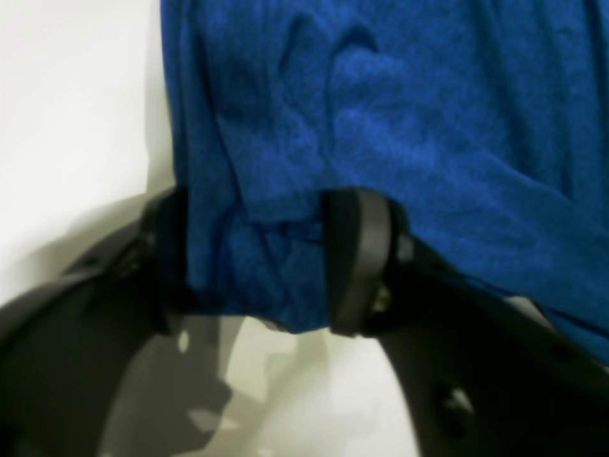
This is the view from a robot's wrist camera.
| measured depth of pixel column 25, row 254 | 86 mm |
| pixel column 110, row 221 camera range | 97 mm |
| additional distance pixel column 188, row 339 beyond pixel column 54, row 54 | 32 mm |
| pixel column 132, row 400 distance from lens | 108 mm |
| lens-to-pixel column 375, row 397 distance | 169 mm |
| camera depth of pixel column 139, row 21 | 97 mm |
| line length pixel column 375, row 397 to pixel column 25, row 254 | 156 mm |
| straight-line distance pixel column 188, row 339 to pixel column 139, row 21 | 102 mm |
